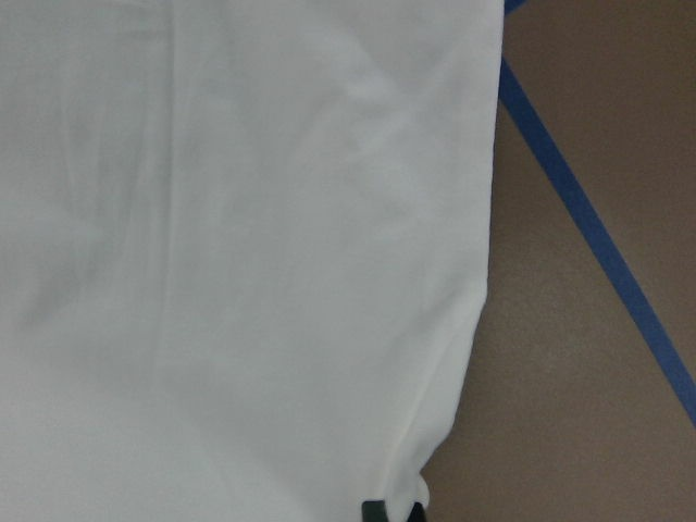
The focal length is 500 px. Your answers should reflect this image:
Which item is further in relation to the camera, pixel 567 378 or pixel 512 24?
pixel 567 378

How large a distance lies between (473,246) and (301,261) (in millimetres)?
74

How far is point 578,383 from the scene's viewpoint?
236 mm

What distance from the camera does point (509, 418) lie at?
0.24m

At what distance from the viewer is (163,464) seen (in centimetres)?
22.8

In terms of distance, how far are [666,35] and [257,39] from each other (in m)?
0.17

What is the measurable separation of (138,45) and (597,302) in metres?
0.23

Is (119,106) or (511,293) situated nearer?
(119,106)

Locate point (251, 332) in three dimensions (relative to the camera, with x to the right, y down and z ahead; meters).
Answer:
(-0.043, 0.032, 0.221)

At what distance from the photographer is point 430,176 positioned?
216mm

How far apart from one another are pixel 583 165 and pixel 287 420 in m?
0.17

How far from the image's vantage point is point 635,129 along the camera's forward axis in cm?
21.9

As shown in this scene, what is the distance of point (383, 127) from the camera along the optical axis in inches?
8.36

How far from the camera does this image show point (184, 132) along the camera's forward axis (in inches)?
8.22

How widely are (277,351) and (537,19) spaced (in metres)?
0.18

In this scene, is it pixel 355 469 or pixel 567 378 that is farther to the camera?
pixel 567 378

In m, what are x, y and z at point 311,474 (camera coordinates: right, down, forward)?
(-0.016, 0.091, 0.213)

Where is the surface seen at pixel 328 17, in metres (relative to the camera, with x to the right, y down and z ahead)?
(-0.008, -0.098, 0.205)

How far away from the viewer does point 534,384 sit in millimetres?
235

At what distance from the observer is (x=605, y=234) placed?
0.23 metres

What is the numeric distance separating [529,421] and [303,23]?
204 millimetres
